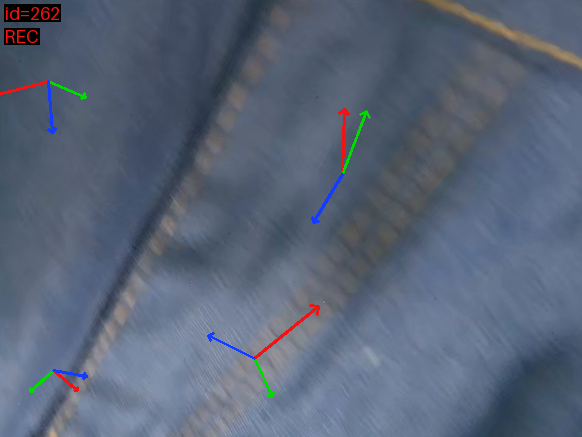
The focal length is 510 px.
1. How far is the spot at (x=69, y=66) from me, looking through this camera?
4.6 inches or so.
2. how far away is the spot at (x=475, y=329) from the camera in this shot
It's 5.3 inches away.
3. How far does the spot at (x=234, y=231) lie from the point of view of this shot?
Maybe 5.1 inches.
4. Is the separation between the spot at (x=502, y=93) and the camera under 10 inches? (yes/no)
Yes.
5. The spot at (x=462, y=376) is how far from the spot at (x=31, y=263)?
Just about 4.6 inches.
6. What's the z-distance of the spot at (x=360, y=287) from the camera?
Close to 5.2 inches.
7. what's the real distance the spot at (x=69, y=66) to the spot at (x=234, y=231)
Just about 2.2 inches.
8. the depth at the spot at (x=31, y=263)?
Approximately 5.2 inches.
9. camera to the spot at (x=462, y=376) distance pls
Its depth is about 5.4 inches.
